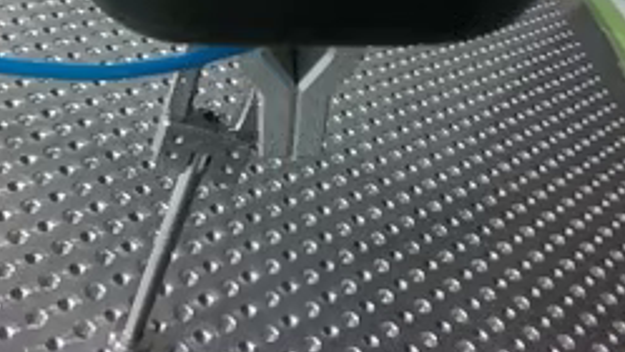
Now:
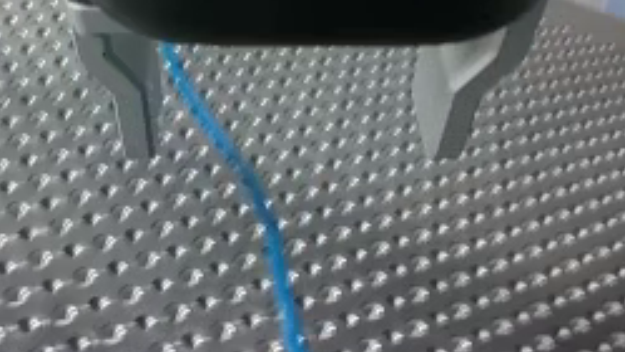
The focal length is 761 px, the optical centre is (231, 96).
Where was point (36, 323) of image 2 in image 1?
[8, 110]
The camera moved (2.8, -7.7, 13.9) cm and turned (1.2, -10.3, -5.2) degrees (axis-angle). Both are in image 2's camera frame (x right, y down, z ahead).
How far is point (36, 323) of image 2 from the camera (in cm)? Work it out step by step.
In image 1: (8, 110)
Lens distortion: small
Without the rotation = (8, 110) rotated by (-1.2, 10.3, 5.2) degrees = (149, 112)
Disparity in y = 112 - 323 = -211 px
Pixels from centre = 112 - 96 = 16 px
Depth = (focal length · move down - pixels from centre · move ahead) / disparity = (761 · (-7.7) - 16 · 13.9) / (-211) = (-5859.7 - 222.4) / (-211) = -6082.1 / (-211) = 28.8 cm
